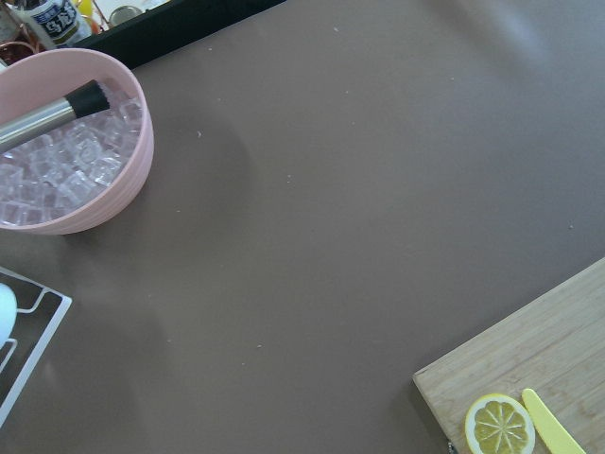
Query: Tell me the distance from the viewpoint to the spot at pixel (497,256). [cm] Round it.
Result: 44 centimetres.
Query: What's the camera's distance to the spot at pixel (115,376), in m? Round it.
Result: 0.43 metres.
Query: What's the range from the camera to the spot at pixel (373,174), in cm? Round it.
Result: 48 centimetres.
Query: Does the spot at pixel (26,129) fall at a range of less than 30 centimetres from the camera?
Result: No.
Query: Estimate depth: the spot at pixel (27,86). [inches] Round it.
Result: 18 inches.
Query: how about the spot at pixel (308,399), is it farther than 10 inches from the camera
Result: Yes.
